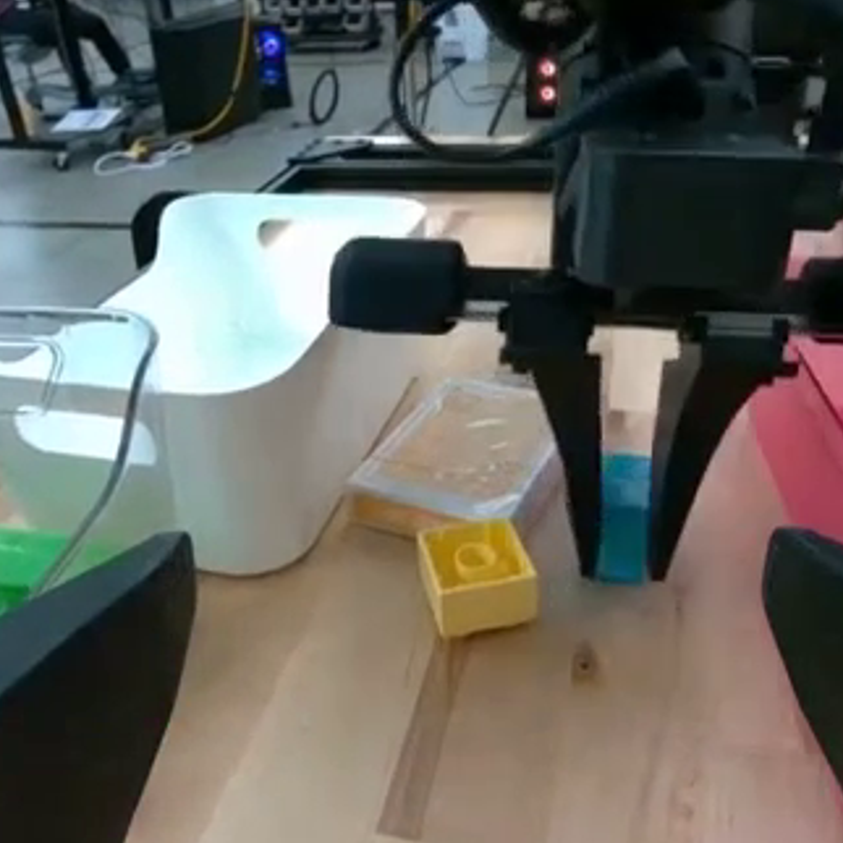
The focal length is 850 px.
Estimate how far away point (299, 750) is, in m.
0.243
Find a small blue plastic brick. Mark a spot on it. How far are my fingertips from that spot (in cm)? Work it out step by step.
Where the fingertips would meet: pixel (487, 564), depth ≈ 11.0 cm
Small blue plastic brick: pixel (621, 519), depth ≈ 27.8 cm
Ahead = object depth - fingertip depth = 27.8 - 11.0 = 16.8 cm
Right of the fingertips ≈ 6.0 cm
Down from the fingertips ≈ 1.5 cm
Total distance = sqrt(ahead^2 + right^2 + down^2) = sqrt(16.8^2 + 6.0^2 + 1.5^2) = 17.9 cm
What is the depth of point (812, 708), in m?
0.097
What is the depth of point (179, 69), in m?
3.801
